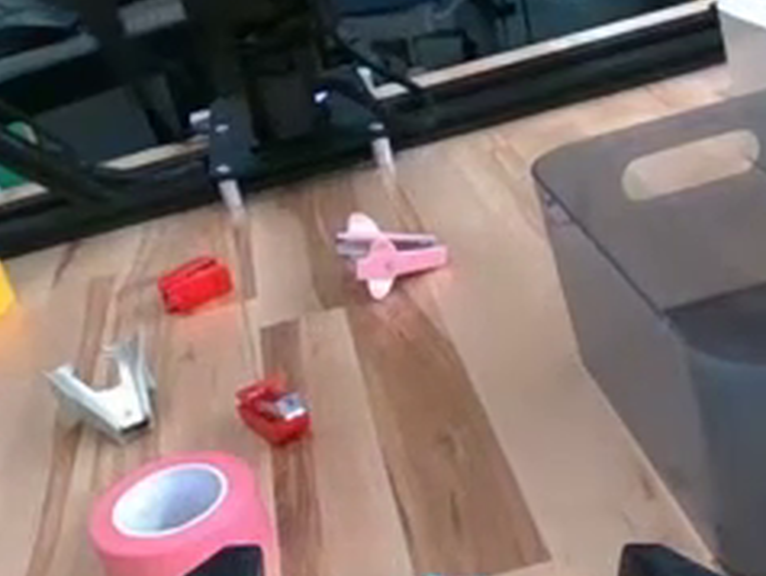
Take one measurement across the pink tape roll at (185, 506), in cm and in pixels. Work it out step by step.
Physical span ≈ 5.9 cm
Edges: (96, 552), (259, 491)
Span in pixels = √((259 − 96)² + (552 − 491)²) = 174 px
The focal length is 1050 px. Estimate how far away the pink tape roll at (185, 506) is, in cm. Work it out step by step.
Depth = focal length × physical span / span in pixels = 1050 × 5.9 / 174 = 35.6 cm
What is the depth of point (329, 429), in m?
0.435
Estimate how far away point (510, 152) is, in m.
0.673
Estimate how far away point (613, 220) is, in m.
0.427
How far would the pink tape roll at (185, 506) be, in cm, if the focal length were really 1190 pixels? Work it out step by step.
Depth = focal length × physical span / span in pixels = 1190 × 5.9 / 174 = 40.4 cm
